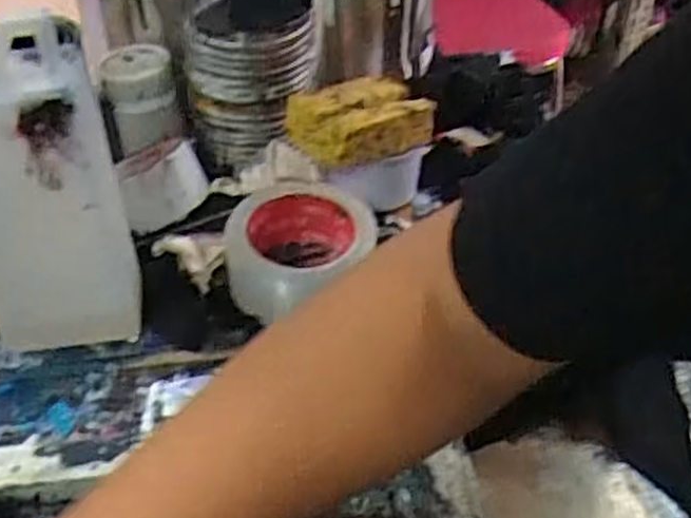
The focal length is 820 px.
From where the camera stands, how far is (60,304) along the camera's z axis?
529mm

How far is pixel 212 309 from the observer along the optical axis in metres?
0.565

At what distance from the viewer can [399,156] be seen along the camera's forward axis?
638mm

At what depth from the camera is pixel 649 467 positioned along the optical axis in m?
0.495

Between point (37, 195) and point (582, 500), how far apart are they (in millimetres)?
364

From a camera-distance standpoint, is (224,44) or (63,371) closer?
(63,371)

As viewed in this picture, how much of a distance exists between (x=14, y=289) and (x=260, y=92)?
255mm

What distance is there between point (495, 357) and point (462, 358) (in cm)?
1.4

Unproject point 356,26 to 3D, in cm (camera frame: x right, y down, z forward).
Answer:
(0.8, -20.4, 73.6)

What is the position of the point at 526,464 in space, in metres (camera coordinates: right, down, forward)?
(0.108, 0.124, 0.506)

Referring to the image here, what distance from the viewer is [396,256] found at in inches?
14.51

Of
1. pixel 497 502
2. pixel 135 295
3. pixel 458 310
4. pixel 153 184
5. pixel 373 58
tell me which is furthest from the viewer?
pixel 373 58

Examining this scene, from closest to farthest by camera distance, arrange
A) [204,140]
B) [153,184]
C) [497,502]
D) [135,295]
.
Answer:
[497,502] → [135,295] → [153,184] → [204,140]

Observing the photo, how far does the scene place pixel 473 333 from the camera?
335mm

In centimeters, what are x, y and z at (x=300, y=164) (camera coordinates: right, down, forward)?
(-3.6, -7.3, 63.2)

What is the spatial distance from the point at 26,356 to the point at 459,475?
30.0 centimetres

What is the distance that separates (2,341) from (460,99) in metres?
0.487

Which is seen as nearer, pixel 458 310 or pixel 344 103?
pixel 458 310

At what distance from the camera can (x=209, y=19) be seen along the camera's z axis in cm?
68.9

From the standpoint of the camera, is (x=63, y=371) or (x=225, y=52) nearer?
(x=63, y=371)

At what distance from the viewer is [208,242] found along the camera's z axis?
0.592 metres

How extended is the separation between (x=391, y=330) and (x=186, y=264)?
0.898 ft

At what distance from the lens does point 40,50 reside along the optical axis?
0.445 m
